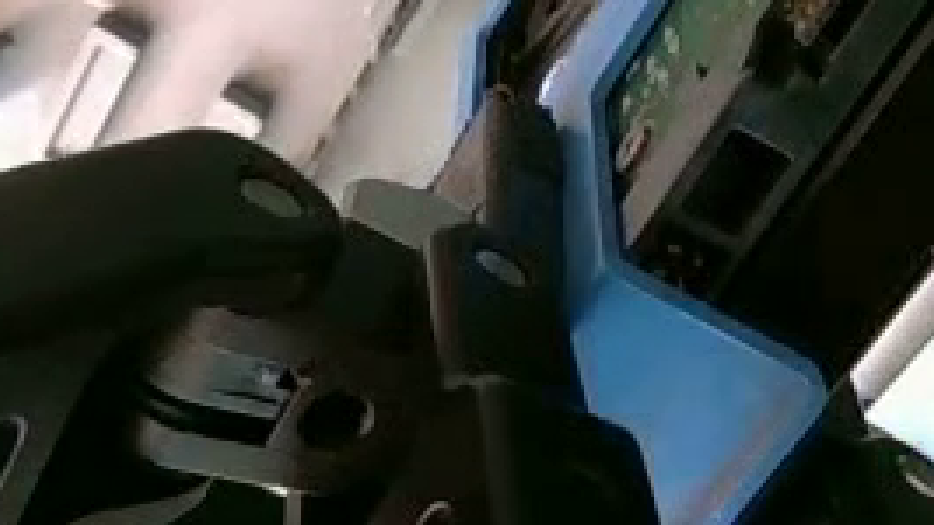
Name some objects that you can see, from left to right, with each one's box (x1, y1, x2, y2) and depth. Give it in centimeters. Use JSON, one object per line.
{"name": "gray metal block", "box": [45, 14, 150, 158], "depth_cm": 46.4}
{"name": "gray metal block", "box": [203, 77, 276, 140], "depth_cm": 47.5}

